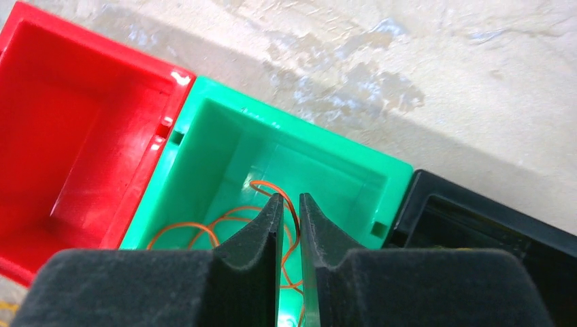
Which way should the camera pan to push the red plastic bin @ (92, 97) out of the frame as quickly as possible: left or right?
Right
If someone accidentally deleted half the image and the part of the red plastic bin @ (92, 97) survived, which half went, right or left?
Right
